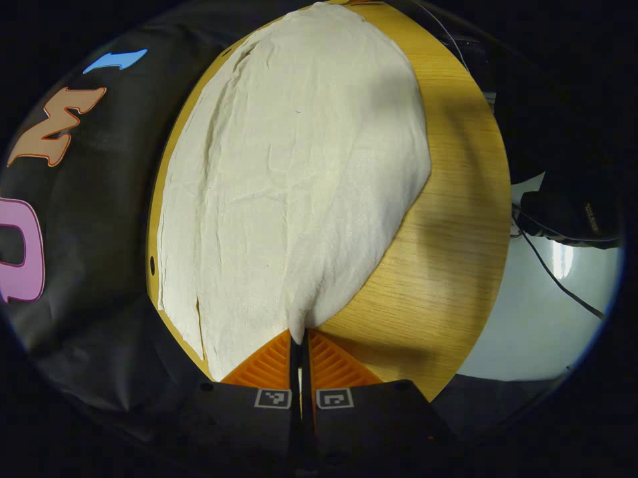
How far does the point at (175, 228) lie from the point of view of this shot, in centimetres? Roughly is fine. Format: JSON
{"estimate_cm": 30}
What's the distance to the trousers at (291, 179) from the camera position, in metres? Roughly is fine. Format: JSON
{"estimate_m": 0.16}
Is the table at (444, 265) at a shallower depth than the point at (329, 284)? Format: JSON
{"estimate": true}
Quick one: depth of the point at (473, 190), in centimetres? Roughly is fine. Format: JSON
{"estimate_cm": 9}
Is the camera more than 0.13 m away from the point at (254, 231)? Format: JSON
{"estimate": true}
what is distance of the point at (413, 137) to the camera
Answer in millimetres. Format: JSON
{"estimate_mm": 101}
